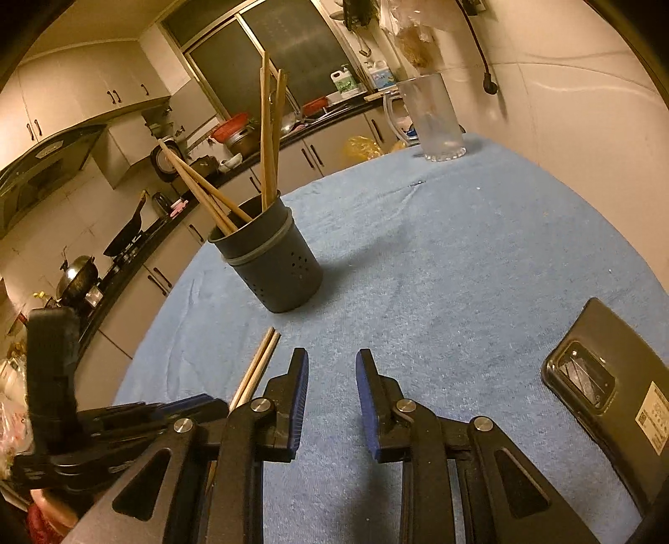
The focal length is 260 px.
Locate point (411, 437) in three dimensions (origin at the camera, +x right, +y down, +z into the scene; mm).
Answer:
(25, 44, 65)

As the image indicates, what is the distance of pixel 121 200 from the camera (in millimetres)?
1291

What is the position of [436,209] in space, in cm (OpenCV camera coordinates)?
(12.3, -9.1, 26.8)

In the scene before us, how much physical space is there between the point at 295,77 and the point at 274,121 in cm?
191.2

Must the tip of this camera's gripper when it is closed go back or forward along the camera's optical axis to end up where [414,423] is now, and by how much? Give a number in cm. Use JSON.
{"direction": "back", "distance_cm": 6.0}

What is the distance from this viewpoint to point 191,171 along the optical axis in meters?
0.227

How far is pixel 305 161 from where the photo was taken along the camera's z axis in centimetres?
134.2

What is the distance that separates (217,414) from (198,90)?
2.270 meters

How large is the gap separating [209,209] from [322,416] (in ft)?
0.712

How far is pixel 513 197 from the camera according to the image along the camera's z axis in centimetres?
22.2

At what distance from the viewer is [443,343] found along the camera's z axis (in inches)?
6.22

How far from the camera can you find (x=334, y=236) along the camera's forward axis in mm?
323

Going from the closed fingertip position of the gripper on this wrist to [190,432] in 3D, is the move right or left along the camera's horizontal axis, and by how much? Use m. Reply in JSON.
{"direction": "left", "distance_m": 0.045}

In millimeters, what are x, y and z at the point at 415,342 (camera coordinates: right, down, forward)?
(60, 37, 169)

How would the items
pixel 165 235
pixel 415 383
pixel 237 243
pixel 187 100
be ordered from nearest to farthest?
pixel 415 383, pixel 237 243, pixel 165 235, pixel 187 100

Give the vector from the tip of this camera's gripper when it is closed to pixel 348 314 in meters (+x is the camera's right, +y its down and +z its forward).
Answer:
(0.016, -0.015, 0.089)

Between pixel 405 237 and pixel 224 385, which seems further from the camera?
pixel 405 237

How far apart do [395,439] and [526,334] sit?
0.413ft

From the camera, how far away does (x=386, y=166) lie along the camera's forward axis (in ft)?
1.430

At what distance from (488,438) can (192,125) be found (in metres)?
2.380

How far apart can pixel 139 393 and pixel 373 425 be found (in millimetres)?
371

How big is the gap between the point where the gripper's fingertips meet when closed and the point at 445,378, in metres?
0.074

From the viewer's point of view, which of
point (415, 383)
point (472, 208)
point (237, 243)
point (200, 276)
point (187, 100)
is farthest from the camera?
point (187, 100)

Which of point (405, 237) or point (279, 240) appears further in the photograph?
point (405, 237)

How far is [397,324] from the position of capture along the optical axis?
18.7cm

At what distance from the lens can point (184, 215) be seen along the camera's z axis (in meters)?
1.260

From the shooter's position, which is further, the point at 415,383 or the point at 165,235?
the point at 165,235
